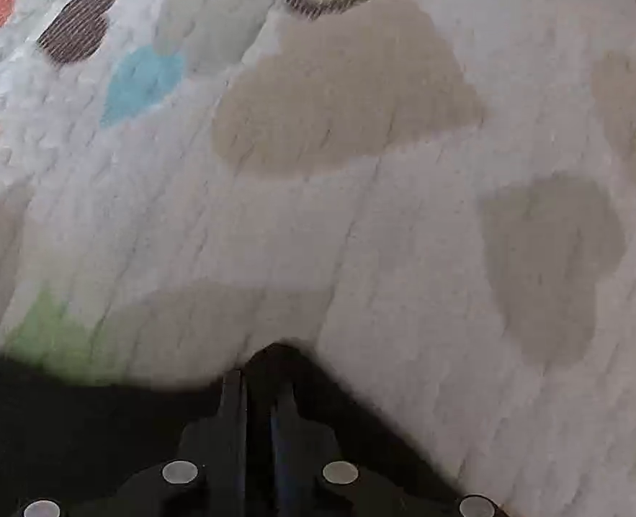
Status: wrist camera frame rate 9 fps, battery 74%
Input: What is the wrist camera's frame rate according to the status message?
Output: The wrist camera's frame rate is 9 fps.
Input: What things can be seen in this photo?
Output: There is a pale quilted fabric with colored heart shapes, a dark gripper with light round dots, and a soft-edged black area around the gripper.
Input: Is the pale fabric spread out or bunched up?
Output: The pale fabric is spread out.
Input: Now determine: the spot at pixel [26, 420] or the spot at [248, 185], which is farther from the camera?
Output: spot at [248, 185]
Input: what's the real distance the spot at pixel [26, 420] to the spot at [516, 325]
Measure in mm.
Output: 175
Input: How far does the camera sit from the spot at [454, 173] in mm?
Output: 158
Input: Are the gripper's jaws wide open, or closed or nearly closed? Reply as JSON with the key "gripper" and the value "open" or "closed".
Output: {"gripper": "closed"}
